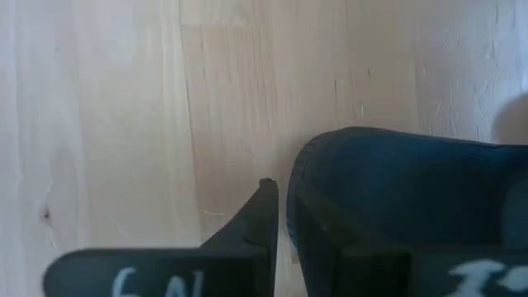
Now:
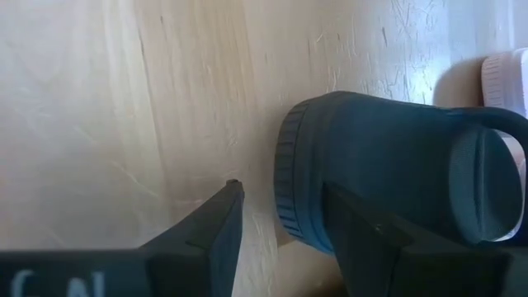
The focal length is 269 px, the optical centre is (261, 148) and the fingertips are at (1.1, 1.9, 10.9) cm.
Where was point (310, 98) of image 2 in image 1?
[328, 131]
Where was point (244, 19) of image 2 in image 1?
[273, 65]
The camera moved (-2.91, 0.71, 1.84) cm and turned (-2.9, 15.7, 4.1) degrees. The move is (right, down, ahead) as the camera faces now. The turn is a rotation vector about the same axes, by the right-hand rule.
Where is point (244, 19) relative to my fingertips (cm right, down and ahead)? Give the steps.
In image 1: (273, 65)
Lens distortion: small
Corrected for the turn = (273, 65) rotated by (2.9, -15.7, -4.1) degrees = (191, 49)
Disparity in x = 191 - 244 = -53 px
Pixels from centre = 191 - 261 = -70 px
Depth = (focal length * move right - pixels from centre * move ahead) / disparity = (269 * (-2.91) - (-70) * 1.84) / (-53) = (-782.79 - (-128.8)) / (-53) = -653.99 / (-53) = 12.3 cm
Right of the camera = (x - centre x) * depth / focal length = (244 - 261) * 12.3 / 269 = -0.8 cm
Down from the camera = (y - centre y) * depth / focal length = (19 - 148) * 12.3 / 269 = -5.9 cm
Offset = (right, down, depth) - fingertips = (-0.8, -5.9, 12.3) - (1.1, 1.9, 10.9) = (-1.9, -7.8, 1.4) cm
Between the fingers? no
